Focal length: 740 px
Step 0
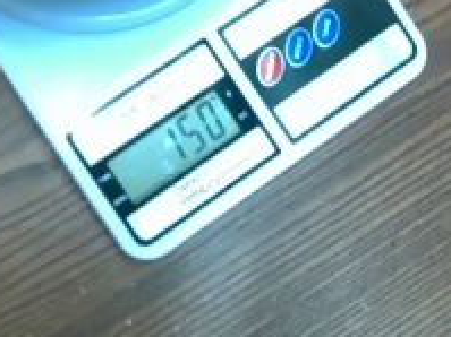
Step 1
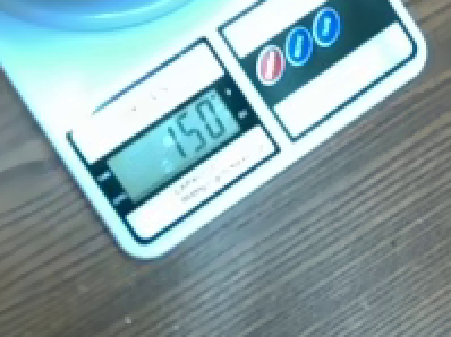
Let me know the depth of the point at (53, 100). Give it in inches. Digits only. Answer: 11.1
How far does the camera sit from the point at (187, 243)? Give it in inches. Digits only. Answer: 12.0
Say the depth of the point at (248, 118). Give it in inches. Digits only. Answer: 11.6
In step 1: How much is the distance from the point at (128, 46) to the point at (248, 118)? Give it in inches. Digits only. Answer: 2.2
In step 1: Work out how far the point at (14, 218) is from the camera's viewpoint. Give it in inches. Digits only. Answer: 11.7
